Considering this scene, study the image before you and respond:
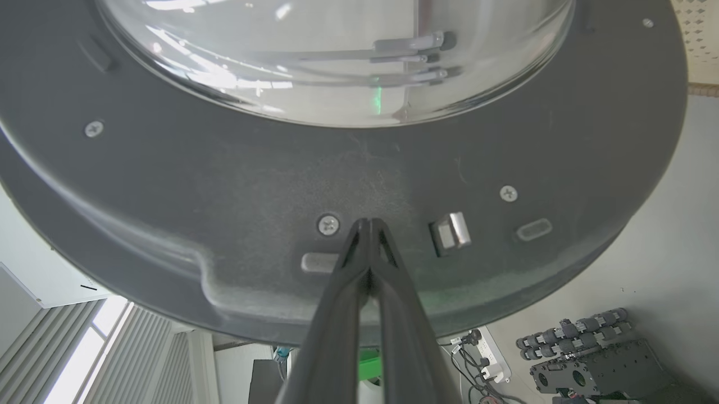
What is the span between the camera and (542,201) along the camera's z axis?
14.3cm
